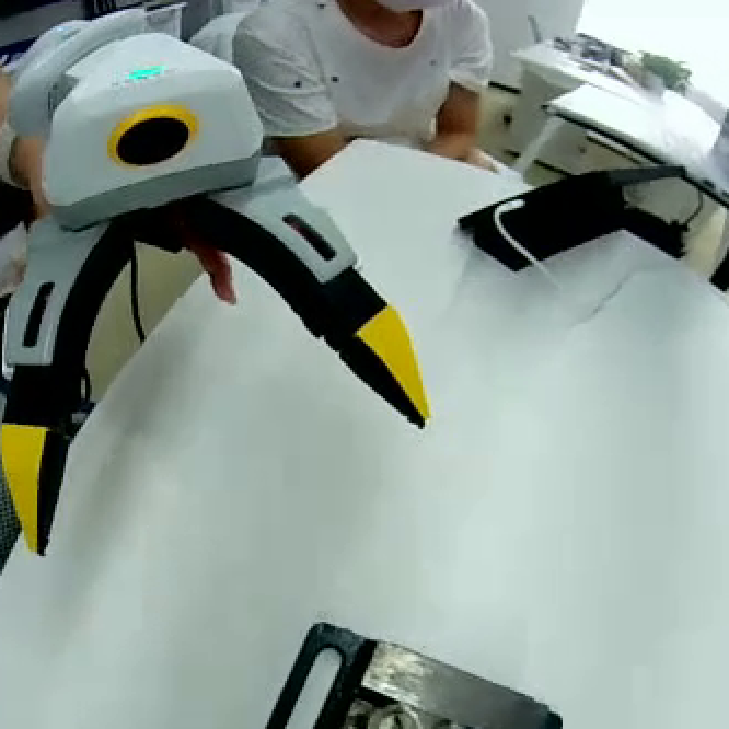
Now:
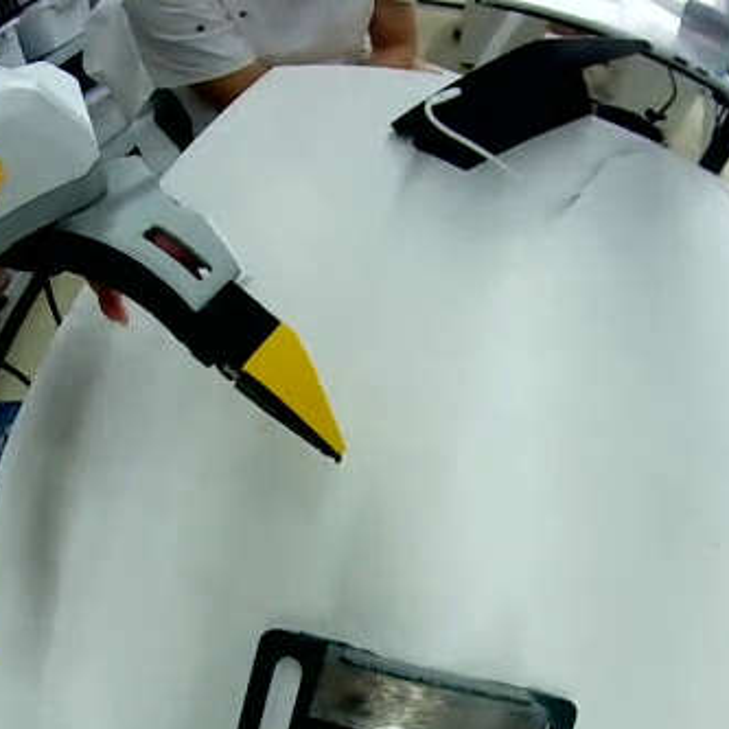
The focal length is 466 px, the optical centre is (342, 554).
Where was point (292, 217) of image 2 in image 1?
hidden
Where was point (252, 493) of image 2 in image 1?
[314, 508]
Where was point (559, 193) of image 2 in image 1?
[587, 300]
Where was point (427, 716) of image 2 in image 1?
[453, 695]
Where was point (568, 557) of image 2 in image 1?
[563, 596]
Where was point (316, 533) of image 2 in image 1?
[364, 548]
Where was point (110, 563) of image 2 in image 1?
[174, 546]
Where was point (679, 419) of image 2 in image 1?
[663, 499]
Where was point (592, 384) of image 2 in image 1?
[595, 463]
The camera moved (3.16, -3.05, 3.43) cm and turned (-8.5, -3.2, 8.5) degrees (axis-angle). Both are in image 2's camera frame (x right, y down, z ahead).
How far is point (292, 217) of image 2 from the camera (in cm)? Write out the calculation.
Same point in image 1: hidden, so can't triangulate
Estimated depth: about 22.3 cm
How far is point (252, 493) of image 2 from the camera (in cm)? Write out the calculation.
Same point in image 1: (314, 508)
Lens distortion: small
Without the rotation = (314, 508) rotated by (8.5, 3.2, -8.5) degrees = (328, 440)
Disparity in x = 328 - 252 = 76 px
Pixels from centre = 328 - 342 = -14 px
Depth = (focal length * move right - pixels from centre * move ahead) / disparity = (466 * 3.16 - (-14) * 3.43) / 76 = (1472.56 - (-48.02)) / 76 = 1520.58 / 76 = 20.0 cm
